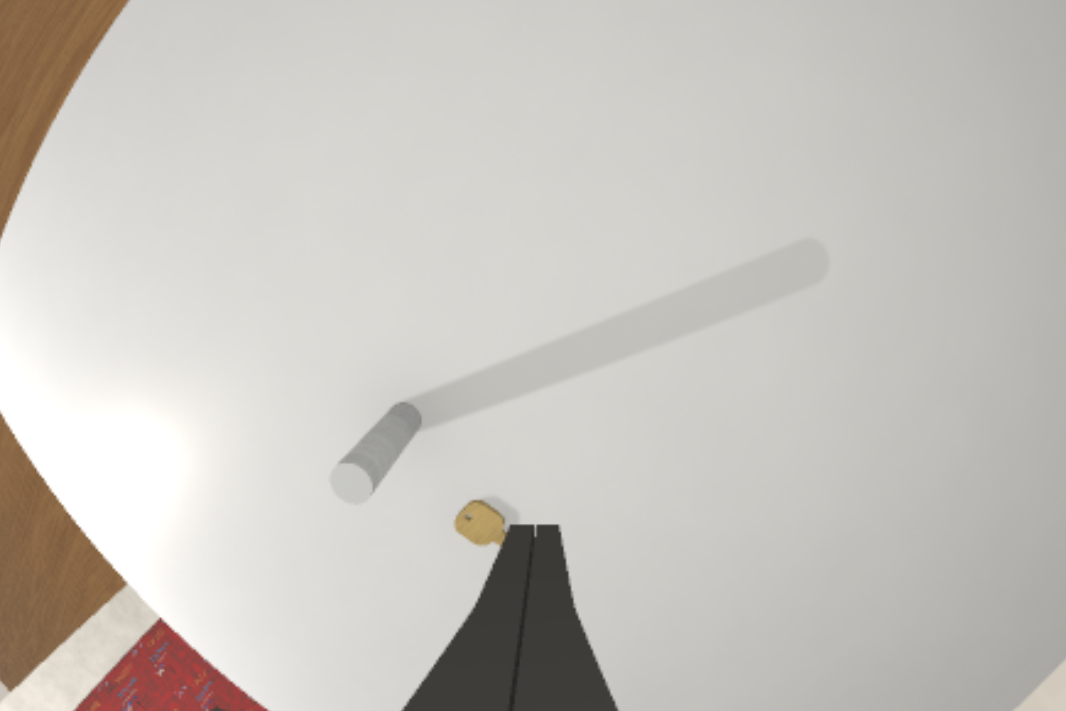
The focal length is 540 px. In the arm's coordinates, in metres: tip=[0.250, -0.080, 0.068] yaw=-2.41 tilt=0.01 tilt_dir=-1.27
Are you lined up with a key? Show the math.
Key: at (481, 523)
Spot straight below the gripper: (546, 417)
Error right in the image ≈ -0.034 m
Error up in the image ≈ -0.058 m
Image right, in the arm's axes = (cos(yaw), sin(yaw)) = (cos(-2.41), sin(-2.41)) = (-0.744, -0.668)
Image up, in the arm's axes = (-sin(yaw), cos(yaw)) = (0.668, -0.744)
Move = error right × image right + error up × image up = -0.034 × (-0.744, -0.668) + (-0.058) × (0.668, -0.744) = (-0.013, 0.066) m
New position = tip + move = (0.250, -0.080) + (-0.013, 0.066) = (0.237, -0.014) m
Length of the move = √((-0.013)² + 0.066²) = 0.067 m
Lined up (within 0.02 m)? 0.067 ≥ 0.02, so no
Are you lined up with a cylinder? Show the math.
Cylinder: at (376, 454)
Spot straight below the gripper: (546, 417)
Error right in the image ≈ -0.064 m
Error up in the image ≈ 0.005 m, after correcting for the viewing angle (in raw pixels, the point is below the landing spot)
Image right, in the arm's axes = (cos(yaw), sin(yaw)) = (cos(-2.41), sin(-2.41)) = (-0.744, -0.668)
Image up, in the arm's axes = (-sin(yaw), cos(yaw)) = (0.668, -0.744)
Move = error right × image right + error up × image up = -0.064 × (-0.744, -0.668) + 0.005 × (0.668, -0.744) = (0.051, 0.039) m
New position = tip + move = (0.250, -0.080) + (0.051, 0.039) = (0.301, -0.041) m
Length of the move = √(0.051² + 0.039²) = 0.064 m
Lined up (within 0.02 m)? 0.064 ≥ 0.02, so no
